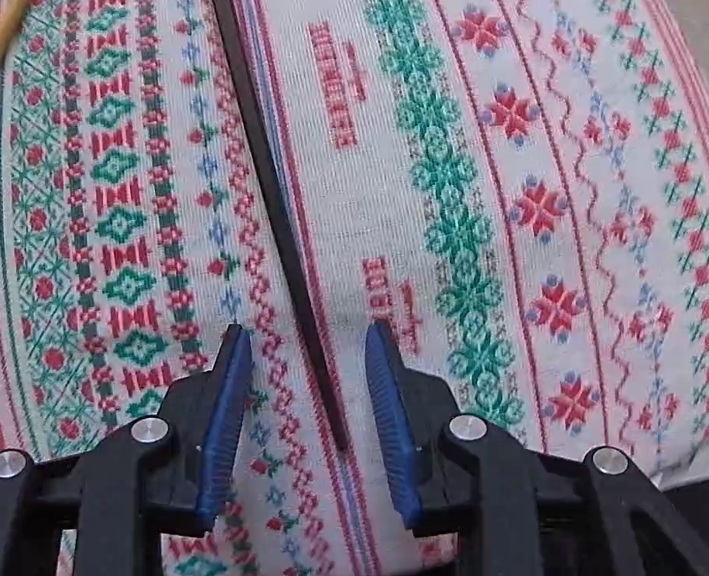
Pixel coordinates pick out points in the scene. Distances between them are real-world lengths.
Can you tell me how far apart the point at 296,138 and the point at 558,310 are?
91 millimetres

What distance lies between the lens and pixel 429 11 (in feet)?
0.436

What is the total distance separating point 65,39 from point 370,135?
0.114 m

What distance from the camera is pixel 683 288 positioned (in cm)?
13.2

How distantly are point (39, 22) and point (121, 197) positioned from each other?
0.084 m

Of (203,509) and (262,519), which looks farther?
(262,519)

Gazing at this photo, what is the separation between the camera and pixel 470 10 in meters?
0.133

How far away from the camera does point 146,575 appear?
0.170 feet

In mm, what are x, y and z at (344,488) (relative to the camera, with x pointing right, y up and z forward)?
(-2, -58, 129)

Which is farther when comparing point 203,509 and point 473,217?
point 473,217

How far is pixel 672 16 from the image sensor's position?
0.441 feet

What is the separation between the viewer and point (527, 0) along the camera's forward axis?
134 mm

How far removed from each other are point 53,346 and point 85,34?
10.7 cm

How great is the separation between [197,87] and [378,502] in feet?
0.443

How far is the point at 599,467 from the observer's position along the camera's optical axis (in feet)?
0.239

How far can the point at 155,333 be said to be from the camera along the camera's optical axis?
0.420ft

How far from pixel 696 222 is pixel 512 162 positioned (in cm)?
7.4

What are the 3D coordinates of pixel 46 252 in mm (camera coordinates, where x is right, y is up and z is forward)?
(-96, 9, 127)

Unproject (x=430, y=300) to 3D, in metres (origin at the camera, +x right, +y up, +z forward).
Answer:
(0.021, -0.004, 0.131)

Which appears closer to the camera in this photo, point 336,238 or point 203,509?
point 203,509

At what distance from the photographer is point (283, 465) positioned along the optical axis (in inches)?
5.07
